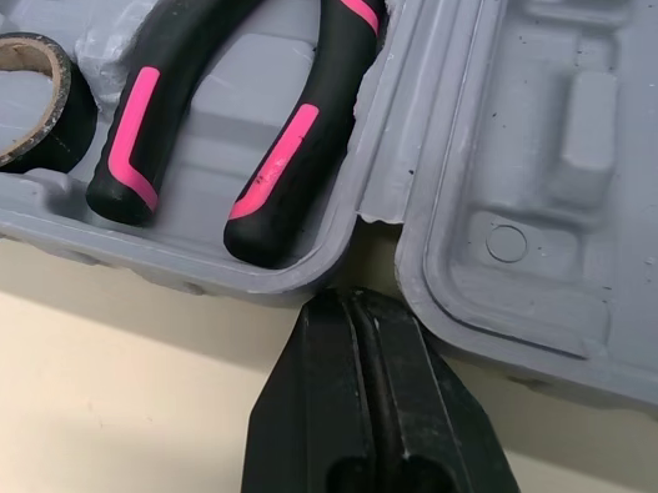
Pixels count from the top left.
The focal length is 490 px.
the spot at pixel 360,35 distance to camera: 10.5 centimetres
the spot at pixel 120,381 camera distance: 9.7 centimetres
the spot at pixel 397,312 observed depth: 8.5 centimetres
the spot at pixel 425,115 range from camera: 9.2 centimetres
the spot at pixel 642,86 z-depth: 10.9 centimetres
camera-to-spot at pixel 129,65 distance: 11.2 centimetres
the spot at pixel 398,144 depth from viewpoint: 9.0 centimetres
